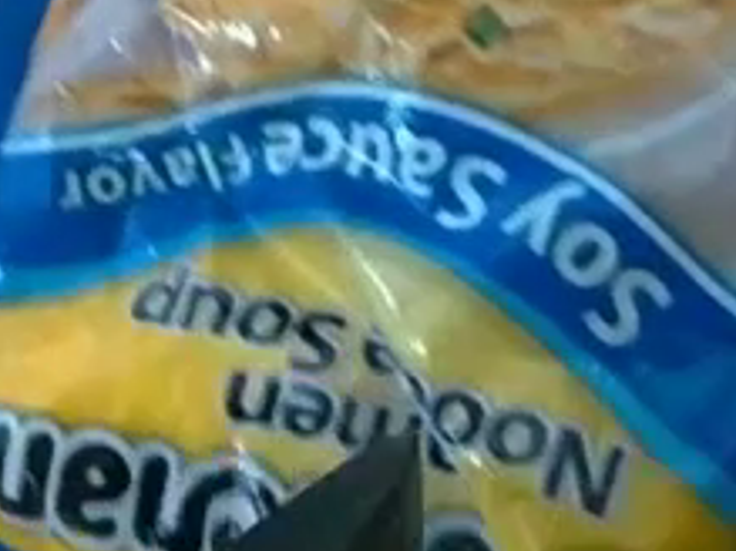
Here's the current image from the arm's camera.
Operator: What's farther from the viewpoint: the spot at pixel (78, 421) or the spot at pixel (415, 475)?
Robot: spot at pixel (78, 421)
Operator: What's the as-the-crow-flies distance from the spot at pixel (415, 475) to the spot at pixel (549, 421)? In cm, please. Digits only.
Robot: 2
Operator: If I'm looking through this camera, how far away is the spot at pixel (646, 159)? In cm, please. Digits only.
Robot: 11
